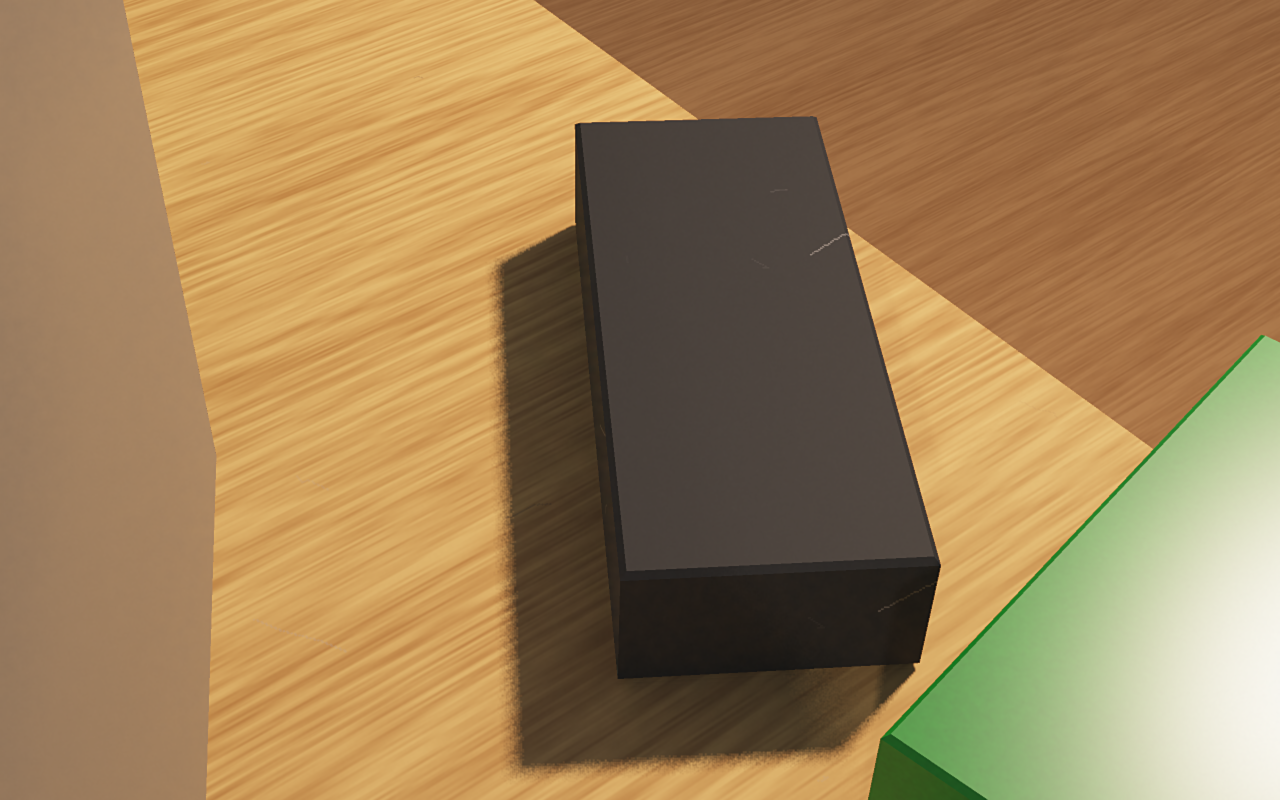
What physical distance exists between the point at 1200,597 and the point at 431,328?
0.127 metres

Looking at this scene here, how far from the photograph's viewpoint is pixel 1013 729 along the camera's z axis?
16.4cm

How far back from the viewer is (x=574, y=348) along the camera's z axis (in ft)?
0.853

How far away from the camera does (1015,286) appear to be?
1604 mm

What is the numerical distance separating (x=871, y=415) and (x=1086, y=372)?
134.8 centimetres

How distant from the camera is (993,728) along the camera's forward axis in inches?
6.47

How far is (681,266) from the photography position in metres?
0.243

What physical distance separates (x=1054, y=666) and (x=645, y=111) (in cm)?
16.2

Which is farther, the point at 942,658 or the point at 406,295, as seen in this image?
the point at 406,295

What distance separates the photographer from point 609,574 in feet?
0.731

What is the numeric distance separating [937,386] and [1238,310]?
142.6 cm

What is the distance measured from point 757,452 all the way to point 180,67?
15.3cm

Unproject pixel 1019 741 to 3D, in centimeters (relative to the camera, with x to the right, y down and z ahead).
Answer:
(3.6, 3.2, 16.3)

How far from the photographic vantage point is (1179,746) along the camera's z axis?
163 mm

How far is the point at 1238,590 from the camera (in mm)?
178

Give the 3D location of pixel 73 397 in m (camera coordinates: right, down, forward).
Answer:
(-0.047, 0.000, 0.144)

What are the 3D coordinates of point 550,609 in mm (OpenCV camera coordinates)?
(-12, 27, 223)

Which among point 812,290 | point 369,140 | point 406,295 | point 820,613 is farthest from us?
point 369,140

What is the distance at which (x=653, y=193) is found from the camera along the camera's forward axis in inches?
10.03

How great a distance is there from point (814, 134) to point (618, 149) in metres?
0.031

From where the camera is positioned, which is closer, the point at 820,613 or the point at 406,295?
the point at 820,613

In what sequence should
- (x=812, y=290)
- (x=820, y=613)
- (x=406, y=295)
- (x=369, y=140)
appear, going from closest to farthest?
(x=820, y=613), (x=812, y=290), (x=406, y=295), (x=369, y=140)

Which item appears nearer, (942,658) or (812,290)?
(942,658)
